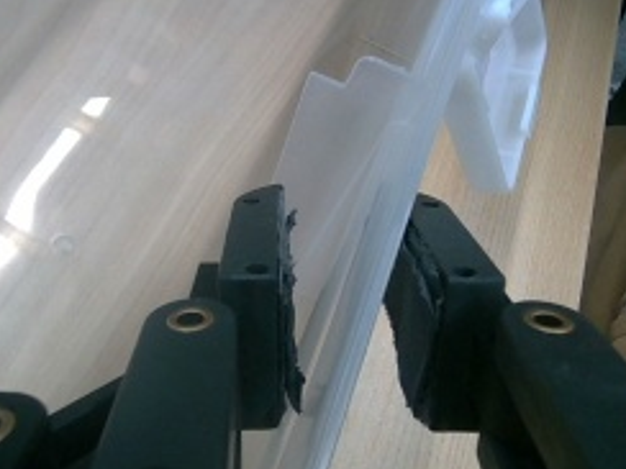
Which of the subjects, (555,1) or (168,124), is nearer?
(168,124)

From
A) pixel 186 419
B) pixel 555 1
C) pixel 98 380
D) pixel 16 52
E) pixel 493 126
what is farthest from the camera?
pixel 555 1

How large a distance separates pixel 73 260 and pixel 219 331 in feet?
0.38

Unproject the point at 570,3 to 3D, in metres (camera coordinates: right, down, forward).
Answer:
(0.134, -0.120, 0.295)

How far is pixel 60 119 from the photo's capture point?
0.19m

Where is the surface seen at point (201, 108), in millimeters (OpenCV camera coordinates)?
(-42, -47, 207)

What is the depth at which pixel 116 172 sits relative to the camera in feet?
0.61

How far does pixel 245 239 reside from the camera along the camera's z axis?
93mm

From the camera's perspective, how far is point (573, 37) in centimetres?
28.2

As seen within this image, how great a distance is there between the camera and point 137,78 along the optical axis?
0.21 metres

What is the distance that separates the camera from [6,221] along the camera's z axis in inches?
6.70

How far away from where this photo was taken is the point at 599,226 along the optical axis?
9.20 inches

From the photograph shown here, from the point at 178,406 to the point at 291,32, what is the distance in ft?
0.67

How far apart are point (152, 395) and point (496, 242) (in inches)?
6.94

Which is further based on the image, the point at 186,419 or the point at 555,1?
the point at 555,1

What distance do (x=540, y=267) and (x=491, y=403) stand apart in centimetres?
14.8

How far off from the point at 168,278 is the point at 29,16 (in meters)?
0.12

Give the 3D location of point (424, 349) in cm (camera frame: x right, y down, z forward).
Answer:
(1.7, 1.7, 8.4)

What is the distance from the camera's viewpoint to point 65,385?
154 mm

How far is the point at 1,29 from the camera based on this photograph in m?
0.20

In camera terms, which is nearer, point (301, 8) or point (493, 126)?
point (493, 126)

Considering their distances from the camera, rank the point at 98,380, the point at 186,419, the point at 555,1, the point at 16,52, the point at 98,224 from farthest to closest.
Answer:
the point at 555,1 → the point at 16,52 → the point at 98,224 → the point at 98,380 → the point at 186,419
